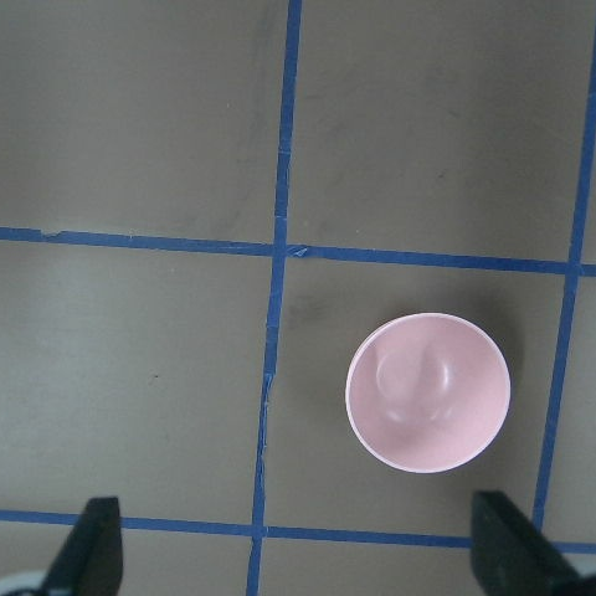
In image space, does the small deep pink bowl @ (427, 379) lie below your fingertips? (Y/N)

N.

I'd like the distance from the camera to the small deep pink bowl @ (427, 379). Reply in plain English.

Along the camera's viewing axis, the small deep pink bowl @ (427, 379) is 0.469 m out.

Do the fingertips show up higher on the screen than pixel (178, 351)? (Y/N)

N.

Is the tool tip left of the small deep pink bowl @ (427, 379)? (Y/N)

Y.

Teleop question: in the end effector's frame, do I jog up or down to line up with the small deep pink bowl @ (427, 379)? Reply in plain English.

To aim directly at the small deep pink bowl @ (427, 379), the end effector must shift, in its own frame, down.

